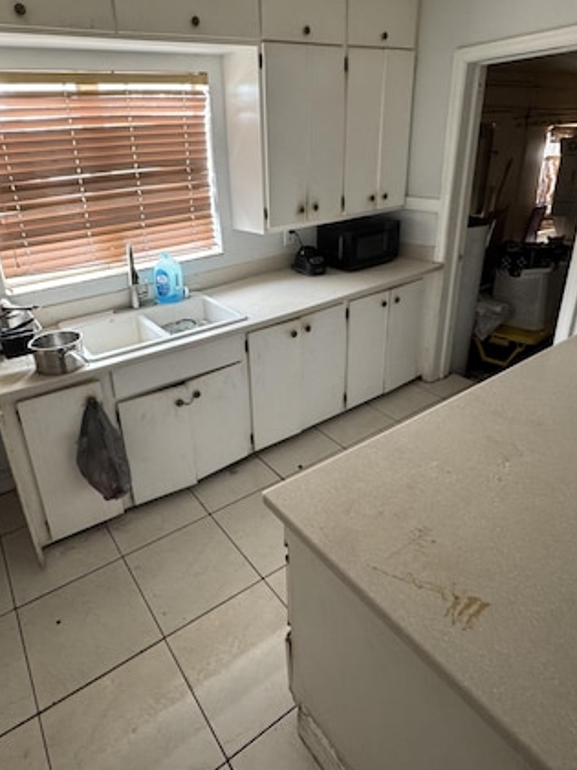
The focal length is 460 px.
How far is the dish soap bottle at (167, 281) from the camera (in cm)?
239.1
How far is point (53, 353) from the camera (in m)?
1.735
